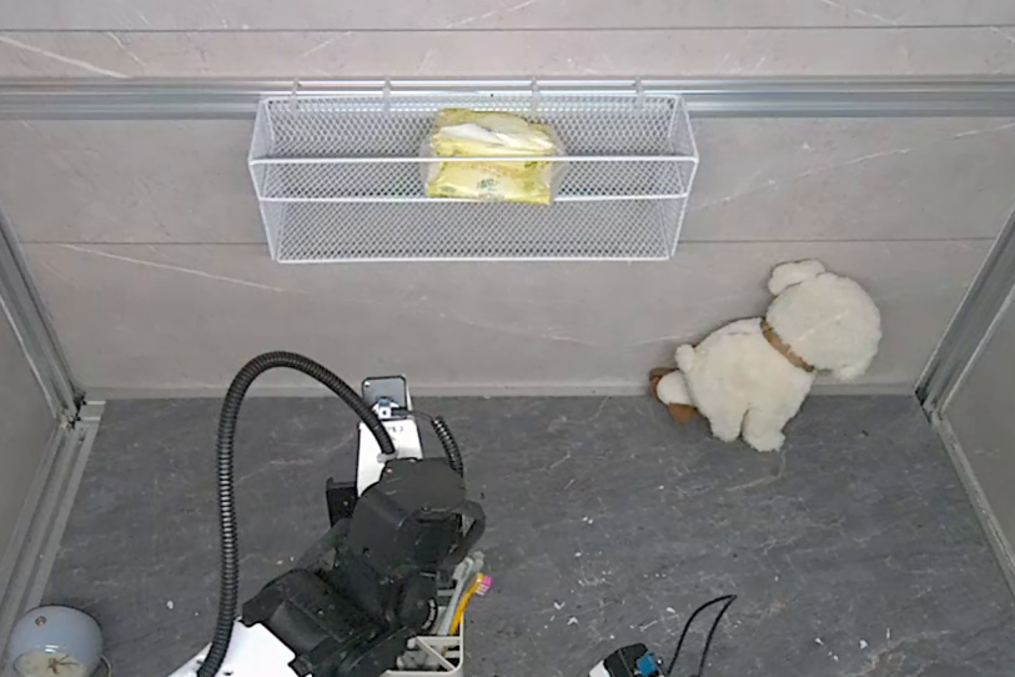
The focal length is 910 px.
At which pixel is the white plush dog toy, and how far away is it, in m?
(748, 380), 1.116 m
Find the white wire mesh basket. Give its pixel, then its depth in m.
(387, 176), 0.917 m
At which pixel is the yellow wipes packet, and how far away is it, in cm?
(478, 154), 89.5 cm
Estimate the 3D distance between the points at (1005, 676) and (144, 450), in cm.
104.1
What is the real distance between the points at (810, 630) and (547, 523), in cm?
31.8
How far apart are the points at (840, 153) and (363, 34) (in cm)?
53.0
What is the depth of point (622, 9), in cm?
88.1
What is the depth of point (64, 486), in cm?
117.1
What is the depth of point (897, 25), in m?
0.900
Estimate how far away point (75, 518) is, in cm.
111.4
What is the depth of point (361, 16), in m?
0.886
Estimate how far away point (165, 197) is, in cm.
103.5
